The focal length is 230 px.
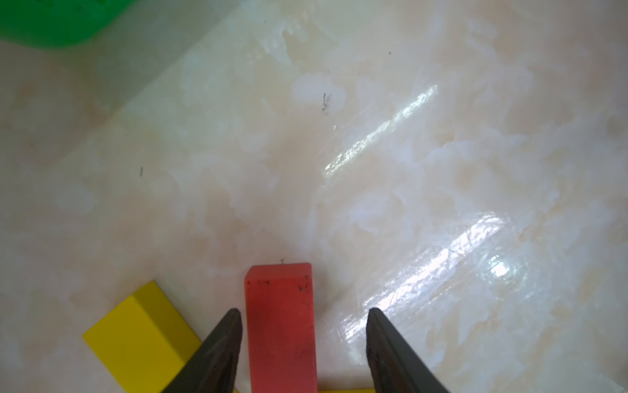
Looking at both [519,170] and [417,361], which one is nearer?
[417,361]

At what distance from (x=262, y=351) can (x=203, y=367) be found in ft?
0.147

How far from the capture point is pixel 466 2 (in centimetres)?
10.5

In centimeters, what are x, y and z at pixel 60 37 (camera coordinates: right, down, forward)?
(-10.1, -6.0, 8.6)

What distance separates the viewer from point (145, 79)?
0.339 feet

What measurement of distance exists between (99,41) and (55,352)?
14.8 cm

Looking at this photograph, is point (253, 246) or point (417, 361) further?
point (253, 246)

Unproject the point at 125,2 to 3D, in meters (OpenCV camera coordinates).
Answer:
(-0.080, -0.077, 0.091)

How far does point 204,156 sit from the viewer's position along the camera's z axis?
0.354 feet

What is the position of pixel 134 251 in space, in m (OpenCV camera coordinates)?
(-0.090, 0.025, 0.112)

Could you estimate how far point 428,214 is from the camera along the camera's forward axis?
114 millimetres

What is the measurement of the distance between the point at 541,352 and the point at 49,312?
0.252m

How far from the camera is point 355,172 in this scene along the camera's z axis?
0.364 feet

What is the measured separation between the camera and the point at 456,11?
0.105 meters

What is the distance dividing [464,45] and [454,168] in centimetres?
5.3

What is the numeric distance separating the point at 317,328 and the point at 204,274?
6.2 centimetres

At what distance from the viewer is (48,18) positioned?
0.076m

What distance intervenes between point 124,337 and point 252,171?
0.290ft

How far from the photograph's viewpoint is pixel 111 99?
0.340ft

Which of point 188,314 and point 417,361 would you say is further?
point 188,314

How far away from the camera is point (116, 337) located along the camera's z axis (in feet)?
0.326
